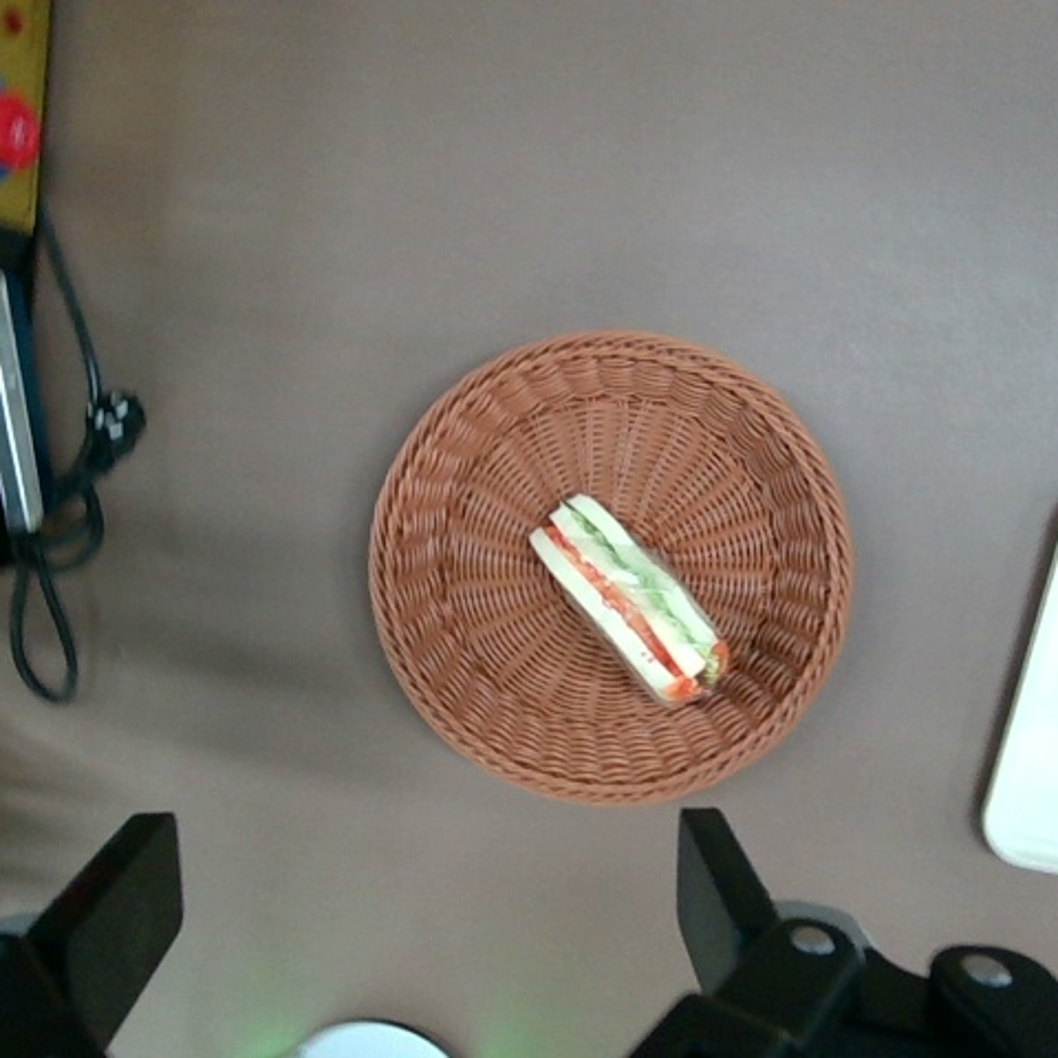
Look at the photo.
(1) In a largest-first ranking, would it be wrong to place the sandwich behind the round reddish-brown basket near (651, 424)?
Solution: No
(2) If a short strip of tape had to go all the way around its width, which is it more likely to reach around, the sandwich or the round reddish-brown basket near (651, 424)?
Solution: The sandwich
